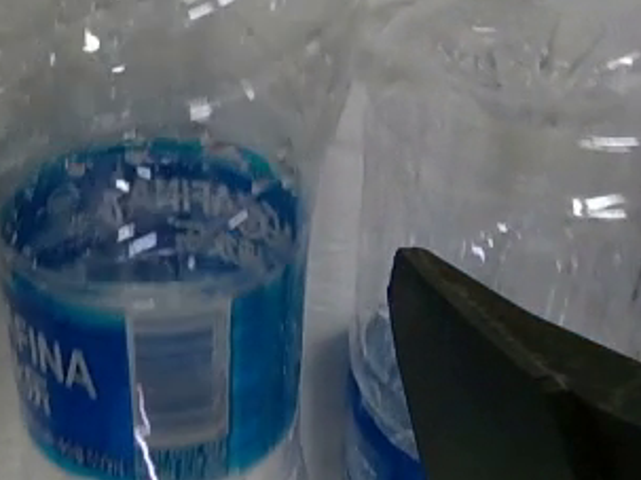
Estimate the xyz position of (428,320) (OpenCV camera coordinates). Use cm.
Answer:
(1.6, 1.2, 13.1)

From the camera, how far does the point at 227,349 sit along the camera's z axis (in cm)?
13.4

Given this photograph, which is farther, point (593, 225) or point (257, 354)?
point (593, 225)

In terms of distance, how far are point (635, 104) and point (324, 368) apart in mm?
118

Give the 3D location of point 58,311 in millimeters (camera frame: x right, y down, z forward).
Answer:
(-42, 12, 129)

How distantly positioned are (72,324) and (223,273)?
0.025m

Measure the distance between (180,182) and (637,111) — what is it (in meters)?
0.080

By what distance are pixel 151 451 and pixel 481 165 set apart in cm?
8.2

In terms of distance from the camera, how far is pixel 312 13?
175 millimetres

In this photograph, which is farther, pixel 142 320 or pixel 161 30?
pixel 161 30

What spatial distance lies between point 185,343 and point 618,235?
0.280ft

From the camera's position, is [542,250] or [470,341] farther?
[542,250]

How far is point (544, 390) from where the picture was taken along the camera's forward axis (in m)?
0.090

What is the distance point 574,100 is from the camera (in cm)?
15.2

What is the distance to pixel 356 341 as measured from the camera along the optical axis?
228 mm

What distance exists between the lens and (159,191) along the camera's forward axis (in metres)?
0.132

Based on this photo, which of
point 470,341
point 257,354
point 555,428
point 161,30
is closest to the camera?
point 555,428

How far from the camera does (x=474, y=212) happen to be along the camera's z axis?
173 mm

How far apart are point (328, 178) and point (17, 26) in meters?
0.083

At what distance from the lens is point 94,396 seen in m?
0.135

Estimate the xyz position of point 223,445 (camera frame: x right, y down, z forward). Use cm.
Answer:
(-1.7, 3.5, 14.6)

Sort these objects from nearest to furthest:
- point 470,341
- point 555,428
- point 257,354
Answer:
point 555,428 → point 470,341 → point 257,354

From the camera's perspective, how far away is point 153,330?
127 mm
